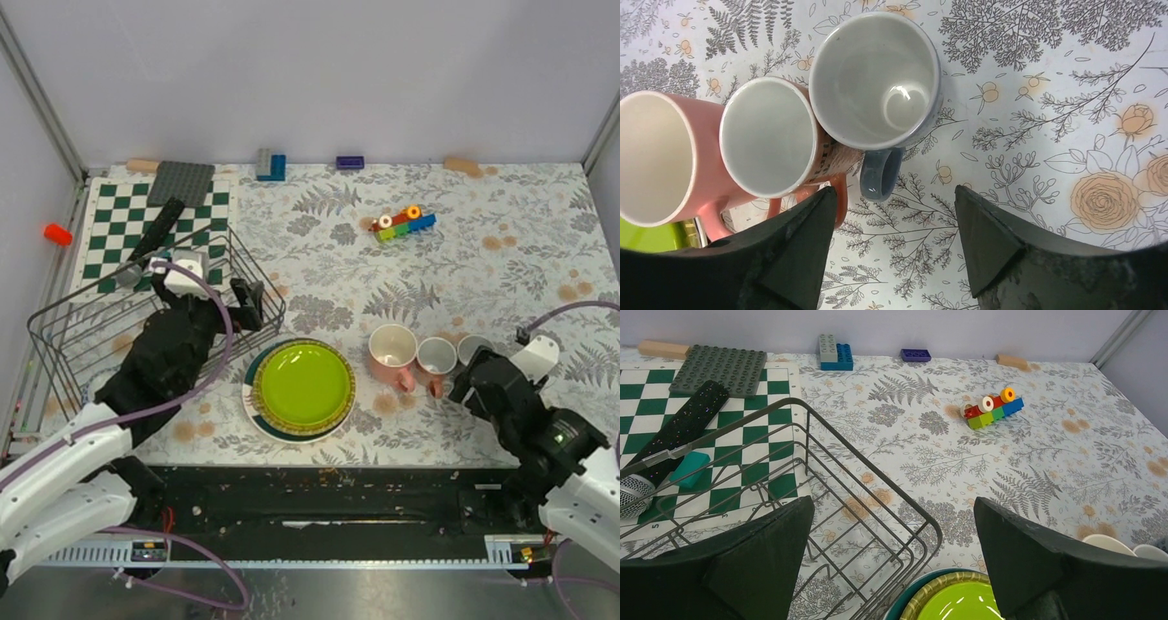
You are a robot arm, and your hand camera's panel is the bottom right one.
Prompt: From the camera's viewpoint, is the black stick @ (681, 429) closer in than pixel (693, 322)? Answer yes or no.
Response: Yes.

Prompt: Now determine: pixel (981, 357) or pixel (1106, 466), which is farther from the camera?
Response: Pixel (981, 357).

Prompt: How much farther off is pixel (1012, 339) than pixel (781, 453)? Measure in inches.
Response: 9.8 inches.

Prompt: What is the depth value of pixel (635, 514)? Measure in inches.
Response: 12.6 inches.

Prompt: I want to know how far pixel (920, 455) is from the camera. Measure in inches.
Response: 18.4 inches.

